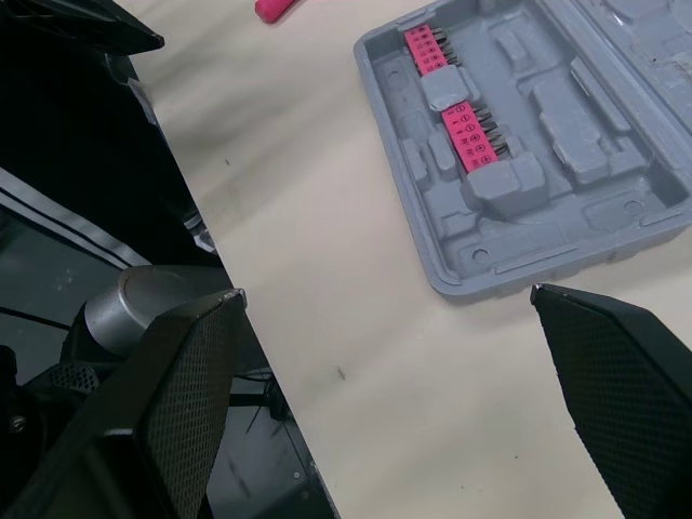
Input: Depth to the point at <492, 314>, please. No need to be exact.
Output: Estimated at 19 cm.
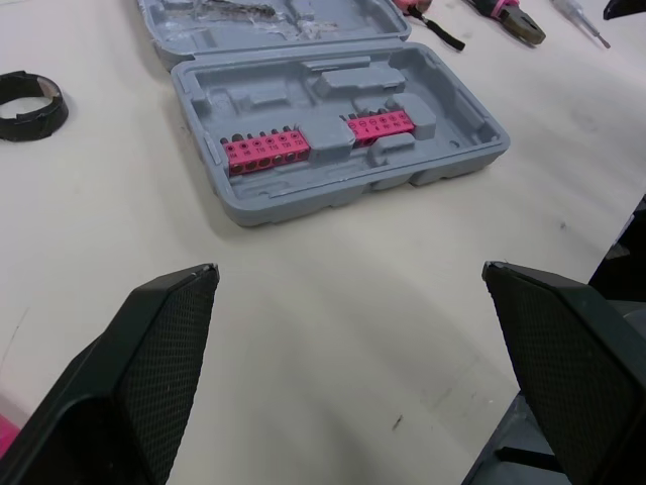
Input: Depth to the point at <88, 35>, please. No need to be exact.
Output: Estimated at 27 cm.
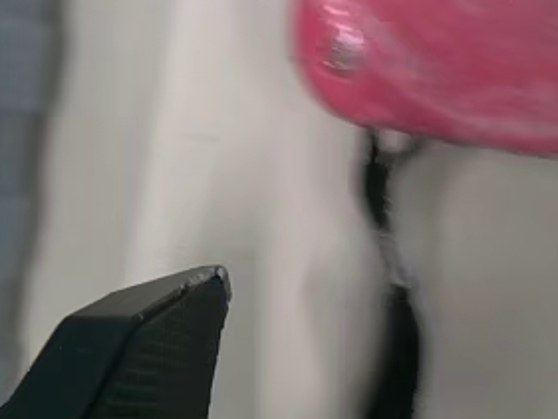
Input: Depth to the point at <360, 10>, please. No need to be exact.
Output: Estimated at 10 cm.
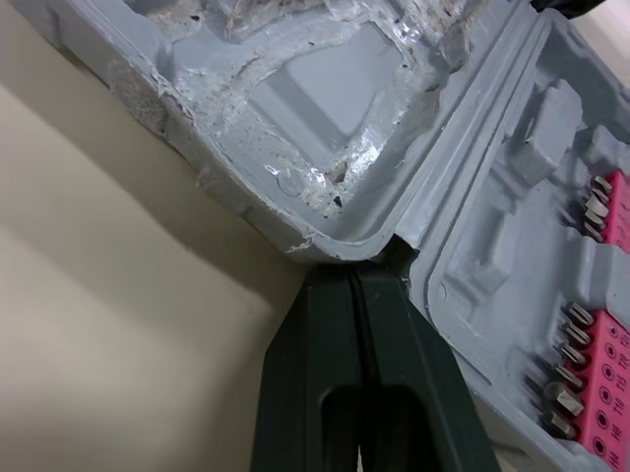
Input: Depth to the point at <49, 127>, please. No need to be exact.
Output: Estimated at 8 cm.
